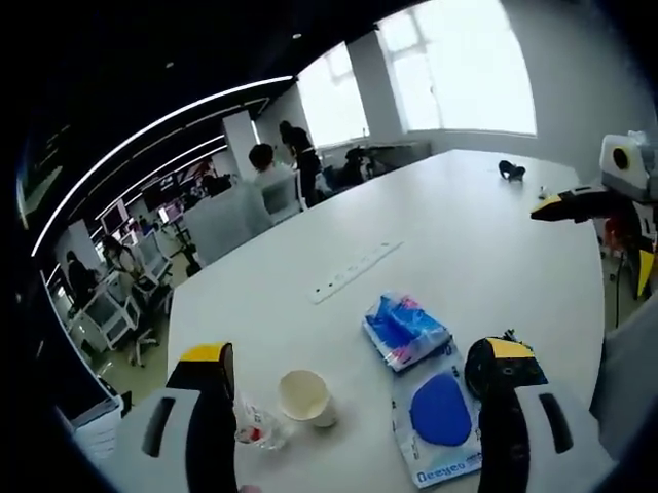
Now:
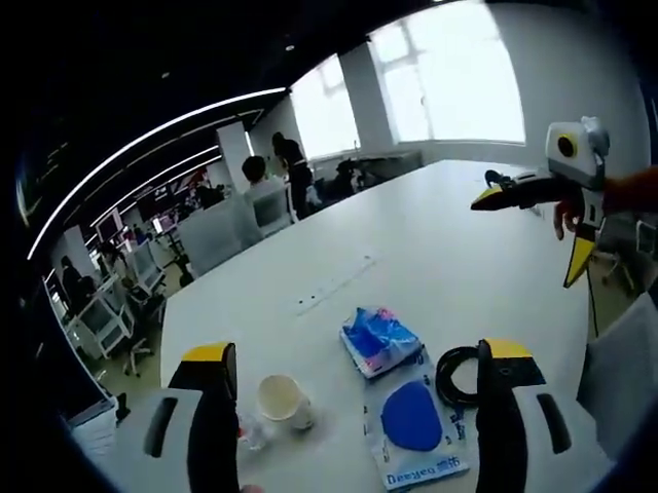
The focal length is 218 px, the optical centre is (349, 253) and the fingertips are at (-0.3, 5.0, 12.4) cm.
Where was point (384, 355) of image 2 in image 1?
[413, 347]
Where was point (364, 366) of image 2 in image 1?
[391, 357]
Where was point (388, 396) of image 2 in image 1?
[416, 390]
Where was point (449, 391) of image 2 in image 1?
[478, 383]
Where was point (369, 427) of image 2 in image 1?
[398, 423]
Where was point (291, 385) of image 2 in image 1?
[317, 381]
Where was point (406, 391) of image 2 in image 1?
[435, 383]
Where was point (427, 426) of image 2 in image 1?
[456, 420]
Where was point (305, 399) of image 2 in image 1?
[329, 394]
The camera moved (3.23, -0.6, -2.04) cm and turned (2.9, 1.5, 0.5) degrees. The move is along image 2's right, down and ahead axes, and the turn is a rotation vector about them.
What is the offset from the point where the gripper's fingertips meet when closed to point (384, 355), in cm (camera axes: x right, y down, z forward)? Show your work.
Same point in image 1: (413, 347)
Lens distortion: too large to triangulate
Depth by eye ~ 28.7 cm
Right of the camera ~ 4.9 cm
Down from the camera ~ 14.8 cm
Offset = (right, down, depth) - fingertips = (4.9, 14.8, 28.7) - (-0.3, 5.0, 12.4) = (5.2, 9.8, 16.3) cm
If I closed now, would that point be between the fingertips? no
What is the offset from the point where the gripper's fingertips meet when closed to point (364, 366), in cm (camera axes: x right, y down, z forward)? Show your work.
Same point in image 1: (391, 357)
Lens distortion: too large to triangulate
Depth by eye ~ 30.4 cm
Right of the camera ~ 2.2 cm
Down from the camera ~ 17.4 cm
Offset = (right, down, depth) - fingertips = (2.2, 17.4, 30.4) - (-0.3, 5.0, 12.4) = (2.5, 12.4, 18.0) cm
If I closed now, would that point be between the fingertips? no
